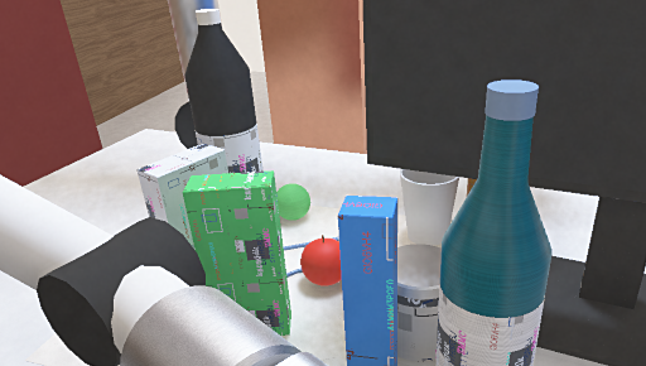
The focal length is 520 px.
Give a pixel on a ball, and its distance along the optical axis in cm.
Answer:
[293, 201], 77.6 cm

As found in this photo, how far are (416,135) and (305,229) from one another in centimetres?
26.7

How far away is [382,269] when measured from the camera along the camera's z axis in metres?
0.425

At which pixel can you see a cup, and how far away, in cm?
(428, 205), 68.0 cm

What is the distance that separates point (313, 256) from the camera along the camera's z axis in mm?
623

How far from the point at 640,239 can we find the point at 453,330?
0.895 feet

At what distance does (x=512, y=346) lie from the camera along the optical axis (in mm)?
365

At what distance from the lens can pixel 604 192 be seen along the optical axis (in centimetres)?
51.2

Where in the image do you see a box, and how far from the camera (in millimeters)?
(370, 285), 435 millimeters

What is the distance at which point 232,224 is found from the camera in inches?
20.05

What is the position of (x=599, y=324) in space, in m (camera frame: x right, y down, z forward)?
(0.292, 0.150, 0.537)

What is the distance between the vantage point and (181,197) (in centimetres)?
57.4

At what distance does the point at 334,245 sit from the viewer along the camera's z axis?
63.3cm

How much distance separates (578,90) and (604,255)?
0.185 meters

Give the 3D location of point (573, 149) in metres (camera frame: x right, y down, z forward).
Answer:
(0.246, -0.032, 0.510)

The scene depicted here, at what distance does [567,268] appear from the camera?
0.631 m
